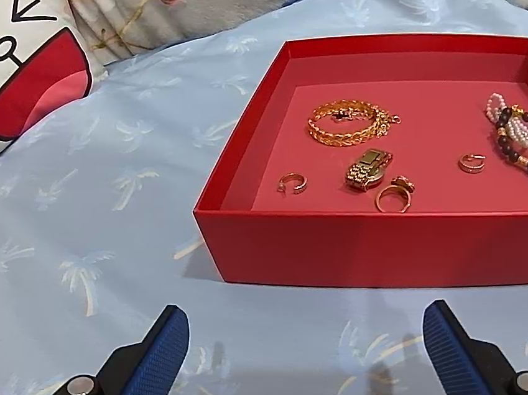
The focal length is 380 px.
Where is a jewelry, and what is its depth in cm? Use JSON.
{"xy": [342, 110], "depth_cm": 31.1}
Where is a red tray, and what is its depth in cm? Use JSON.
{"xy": [484, 228], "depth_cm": 14.2}
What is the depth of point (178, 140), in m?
0.315
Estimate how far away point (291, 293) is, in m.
0.181
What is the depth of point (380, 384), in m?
0.139
